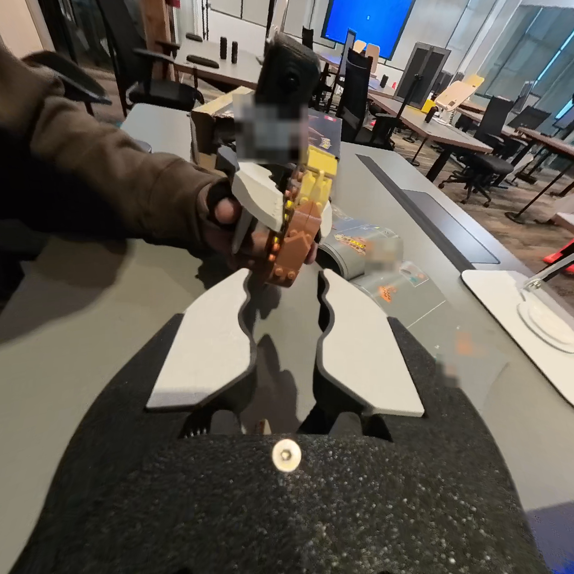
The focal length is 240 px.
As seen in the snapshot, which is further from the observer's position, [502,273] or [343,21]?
[343,21]

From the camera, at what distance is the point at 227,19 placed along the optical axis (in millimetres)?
4619

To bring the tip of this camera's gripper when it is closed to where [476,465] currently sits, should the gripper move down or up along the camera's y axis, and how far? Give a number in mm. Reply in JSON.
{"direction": "down", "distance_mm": 47}

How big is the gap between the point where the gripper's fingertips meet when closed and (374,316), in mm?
64

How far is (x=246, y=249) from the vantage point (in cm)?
22.0

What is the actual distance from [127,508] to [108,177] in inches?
12.48

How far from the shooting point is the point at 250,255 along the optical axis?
23.0 cm

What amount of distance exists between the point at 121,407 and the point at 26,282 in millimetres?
259

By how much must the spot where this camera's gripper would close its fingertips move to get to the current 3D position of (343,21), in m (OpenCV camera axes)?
(1.000, -4.693, 4.127)

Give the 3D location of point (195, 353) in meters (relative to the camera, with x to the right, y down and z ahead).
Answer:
(-0.029, 0.021, 0.077)

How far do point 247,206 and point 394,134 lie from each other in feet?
18.723

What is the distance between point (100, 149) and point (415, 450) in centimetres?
35.9

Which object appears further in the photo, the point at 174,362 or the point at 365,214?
the point at 365,214

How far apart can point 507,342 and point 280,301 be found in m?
0.308

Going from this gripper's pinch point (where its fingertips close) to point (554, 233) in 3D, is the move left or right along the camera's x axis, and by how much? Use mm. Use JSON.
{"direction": "right", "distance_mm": 3449}

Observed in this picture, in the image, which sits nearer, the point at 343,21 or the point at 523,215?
the point at 523,215

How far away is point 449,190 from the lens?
3249mm

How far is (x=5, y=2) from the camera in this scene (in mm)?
2178

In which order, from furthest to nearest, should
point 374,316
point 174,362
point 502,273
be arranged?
point 502,273
point 374,316
point 174,362

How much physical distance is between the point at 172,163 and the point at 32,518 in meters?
0.298

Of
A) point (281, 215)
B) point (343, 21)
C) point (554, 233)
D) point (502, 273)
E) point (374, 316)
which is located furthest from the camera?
point (343, 21)

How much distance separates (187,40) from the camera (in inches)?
73.67

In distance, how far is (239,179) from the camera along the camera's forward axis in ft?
0.504

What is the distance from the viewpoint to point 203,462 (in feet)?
0.159

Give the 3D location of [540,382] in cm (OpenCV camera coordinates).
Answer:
(30.2, 11.4, 28.7)

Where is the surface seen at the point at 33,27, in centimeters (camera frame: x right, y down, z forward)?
(-259.3, -266.4, 246.8)

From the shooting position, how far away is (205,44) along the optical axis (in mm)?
1921
